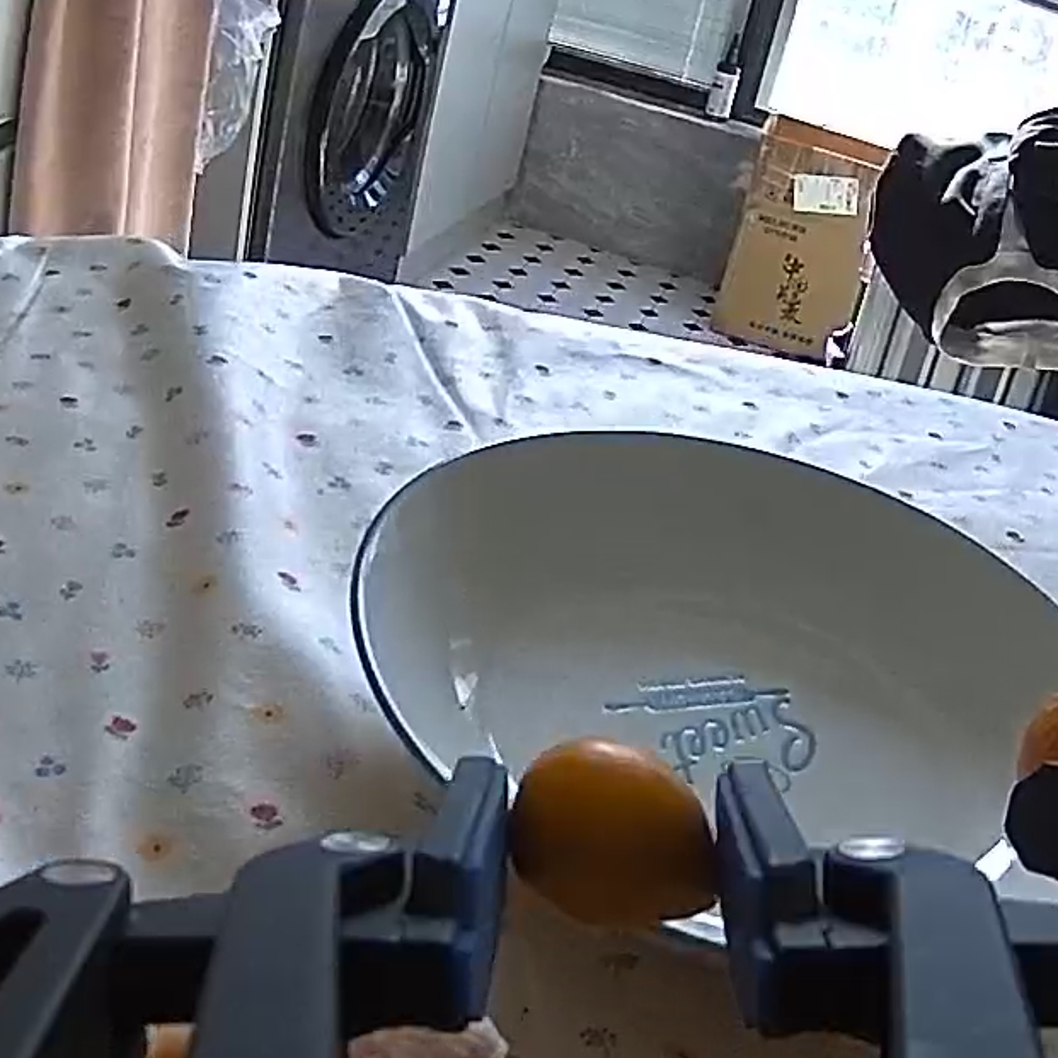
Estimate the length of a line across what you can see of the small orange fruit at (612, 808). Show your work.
Real span ≈ 2.1 cm
Opposite edges: (612, 741), (612, 924)
Apparent span = 924 - 741 = 183 px
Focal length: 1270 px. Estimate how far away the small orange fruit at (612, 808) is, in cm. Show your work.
Distance = focal length × real span / apparent span = 1270 × 2.1 / 183 = 14.6 cm
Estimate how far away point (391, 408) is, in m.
0.447
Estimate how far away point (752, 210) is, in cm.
250.4
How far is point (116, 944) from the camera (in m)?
0.086
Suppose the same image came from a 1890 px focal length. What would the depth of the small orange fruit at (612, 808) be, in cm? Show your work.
Distance = focal length × real span / apparent span = 1890 × 2.1 / 183 = 21.7 cm
